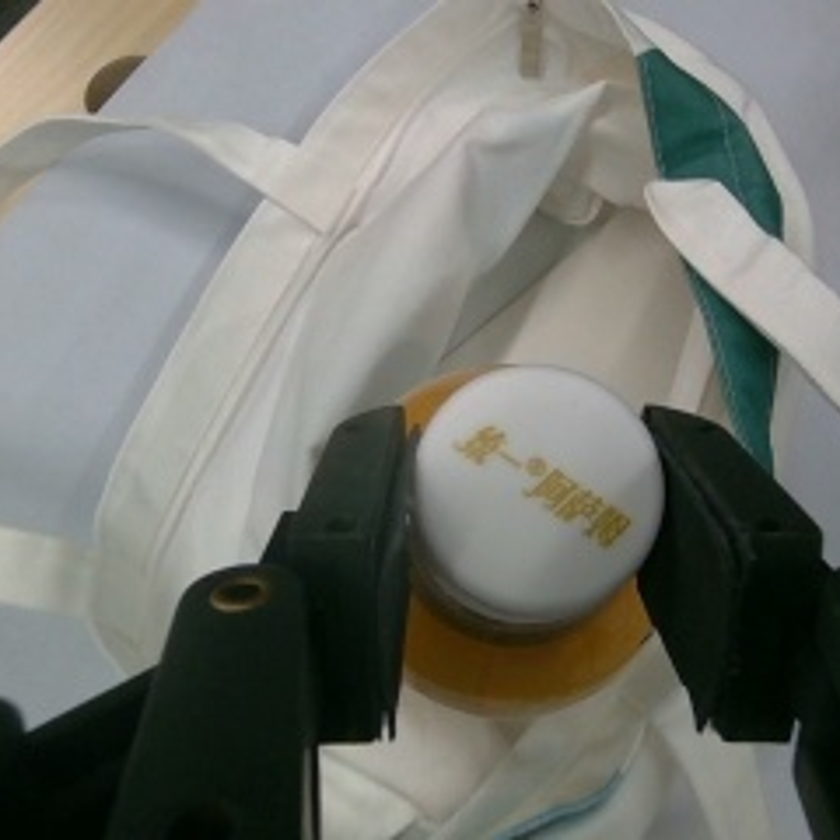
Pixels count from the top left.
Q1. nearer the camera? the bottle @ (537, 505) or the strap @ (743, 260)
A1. the bottle

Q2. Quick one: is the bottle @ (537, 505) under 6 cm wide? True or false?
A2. true

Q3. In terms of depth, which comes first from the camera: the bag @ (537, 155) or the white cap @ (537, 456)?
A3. the white cap

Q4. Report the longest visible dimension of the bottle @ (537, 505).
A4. 4.7 cm

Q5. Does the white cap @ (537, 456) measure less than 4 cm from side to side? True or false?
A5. true

